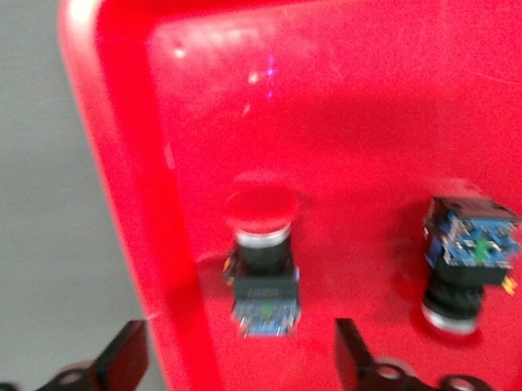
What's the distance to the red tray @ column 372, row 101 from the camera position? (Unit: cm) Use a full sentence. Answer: The distance from the camera to the red tray is 17 cm.
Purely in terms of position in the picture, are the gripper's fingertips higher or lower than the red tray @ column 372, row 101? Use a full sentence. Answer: In the picture, the gripper's fingertips appear lower than the red tray @ column 372, row 101.
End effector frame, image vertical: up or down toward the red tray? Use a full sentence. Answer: As shown by the wrist cam, the gripper reaches the red tray in aim by moving up.
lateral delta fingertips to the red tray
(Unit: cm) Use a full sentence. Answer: The left/right gap between the gripper fingers and the red tray measures 6 cm right.
